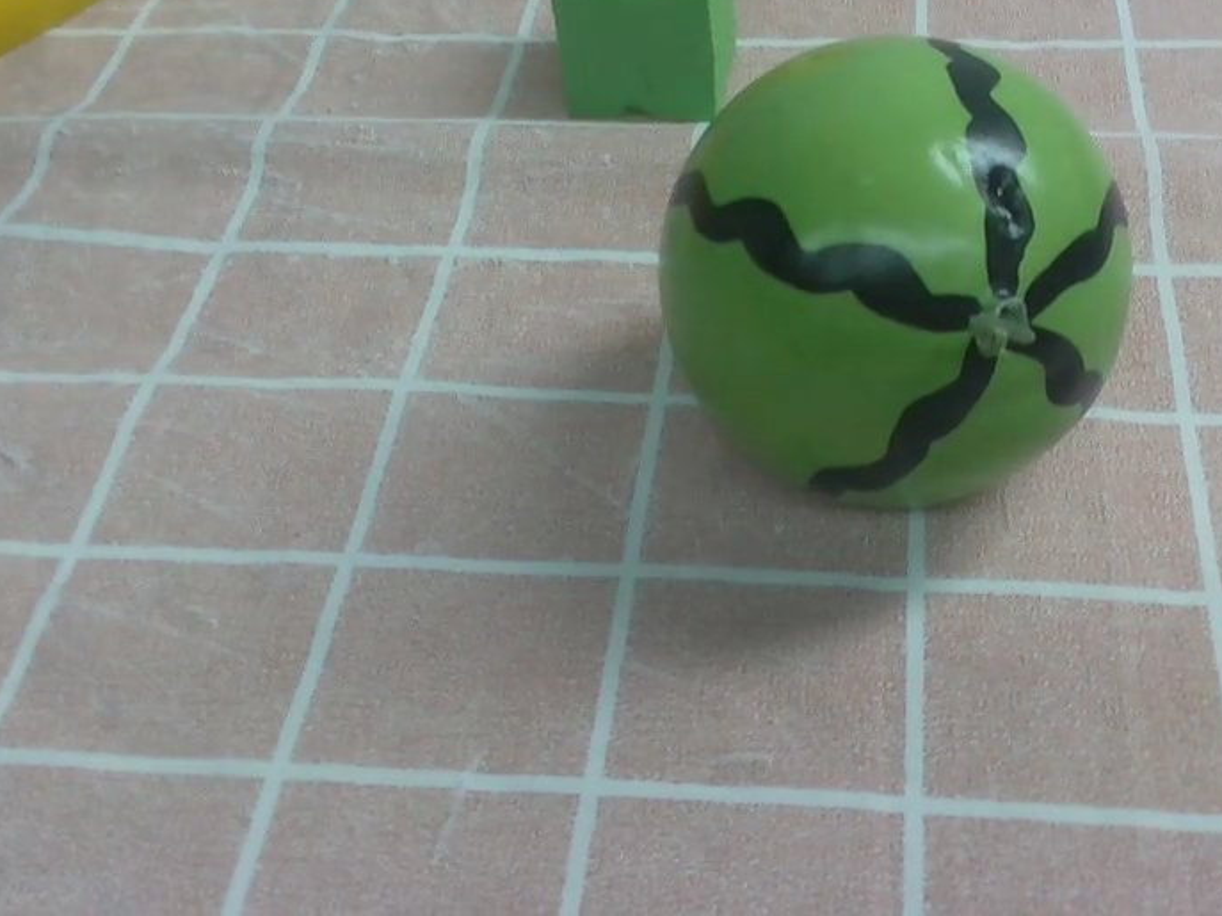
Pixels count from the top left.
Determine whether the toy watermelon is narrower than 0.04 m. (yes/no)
no

